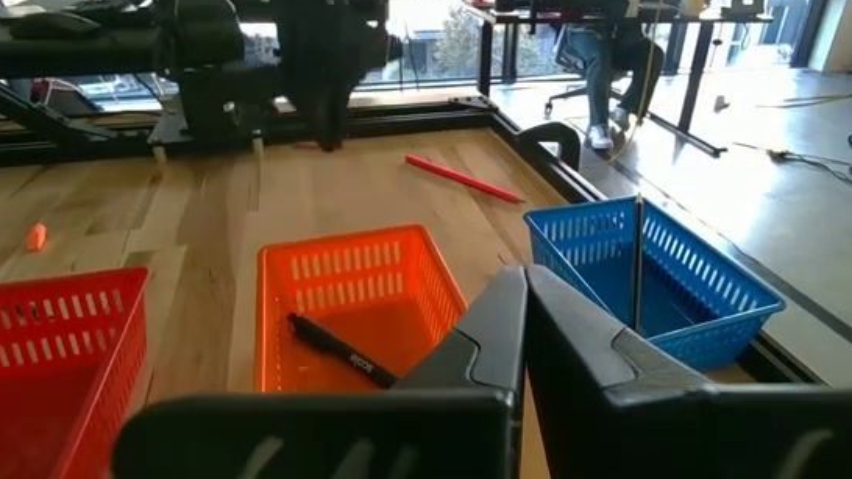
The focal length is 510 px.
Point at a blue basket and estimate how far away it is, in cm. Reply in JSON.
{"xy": [709, 306], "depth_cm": 36.2}
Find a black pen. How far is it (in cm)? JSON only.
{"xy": [309, 333], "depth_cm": 33.2}
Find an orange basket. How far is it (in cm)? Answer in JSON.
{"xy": [365, 281], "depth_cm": 36.7}
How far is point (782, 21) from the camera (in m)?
4.58
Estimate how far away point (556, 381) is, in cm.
7.6
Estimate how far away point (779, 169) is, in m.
2.79
